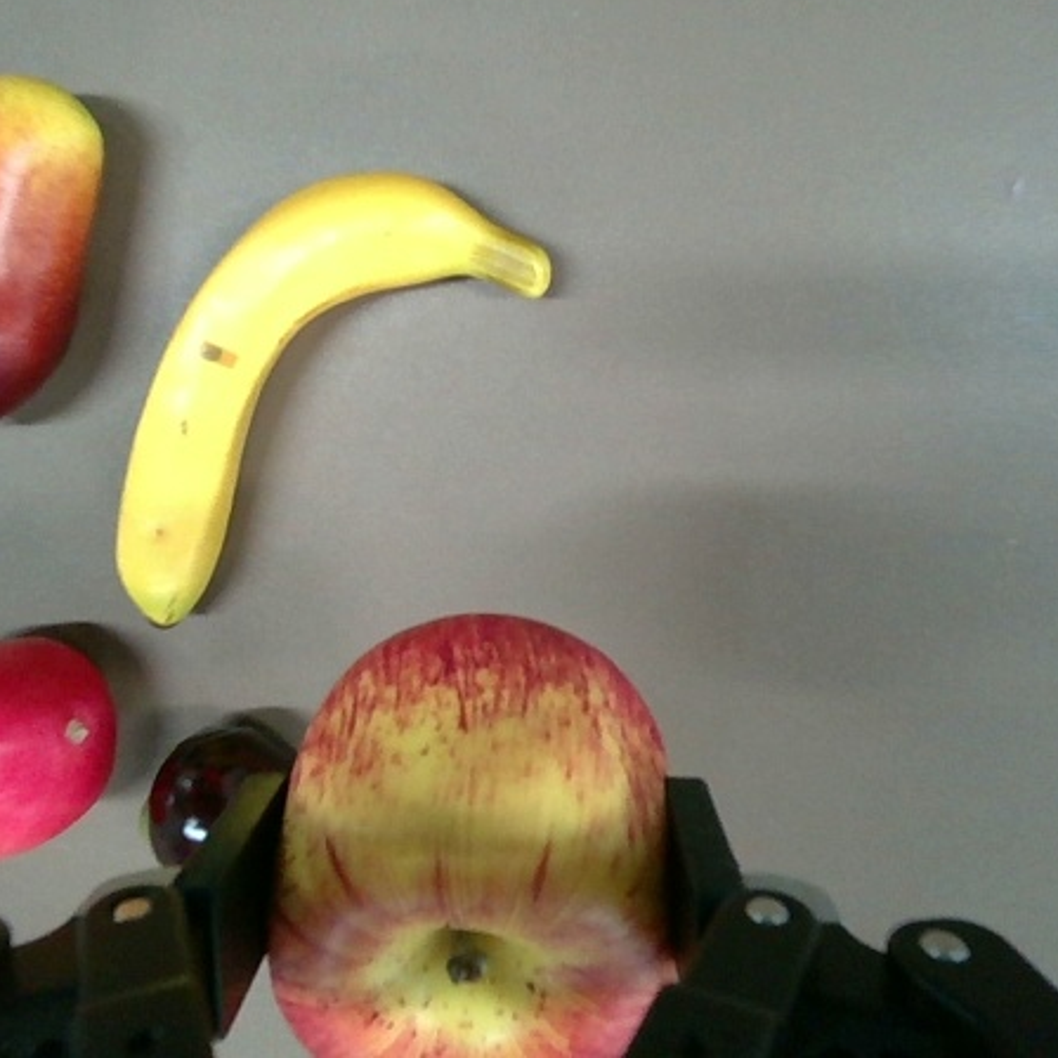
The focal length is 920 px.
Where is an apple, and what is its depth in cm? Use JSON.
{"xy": [468, 898], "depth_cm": 12.3}
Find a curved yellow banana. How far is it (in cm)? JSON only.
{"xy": [364, 232], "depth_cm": 28.5}
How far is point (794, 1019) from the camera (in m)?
0.091
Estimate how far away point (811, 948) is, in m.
0.106
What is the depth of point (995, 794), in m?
0.349
